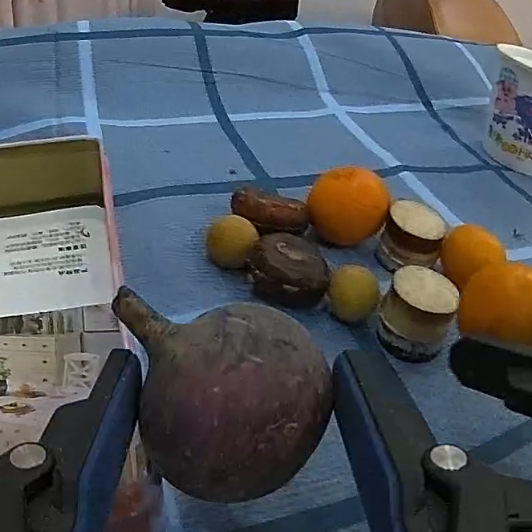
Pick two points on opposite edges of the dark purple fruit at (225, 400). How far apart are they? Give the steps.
Actual size ~ 4.2 cm
Opposite edges: (142, 390), (330, 414)
Size in the image = sqrt((330 - 142)**2 + (414 - 390)**2) = 190 px
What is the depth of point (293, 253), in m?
0.226
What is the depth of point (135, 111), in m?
0.381
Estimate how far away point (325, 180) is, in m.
0.264
